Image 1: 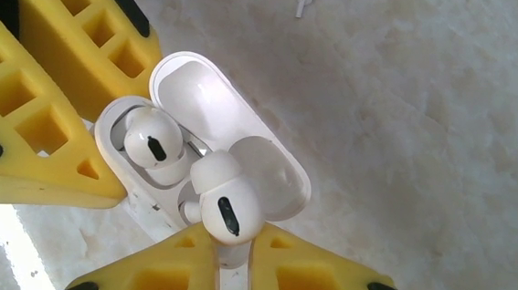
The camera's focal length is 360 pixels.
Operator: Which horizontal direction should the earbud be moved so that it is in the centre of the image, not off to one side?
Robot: Right.
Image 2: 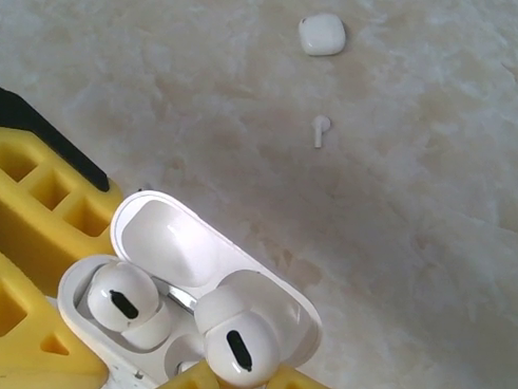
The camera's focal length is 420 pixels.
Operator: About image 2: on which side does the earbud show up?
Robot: Left.
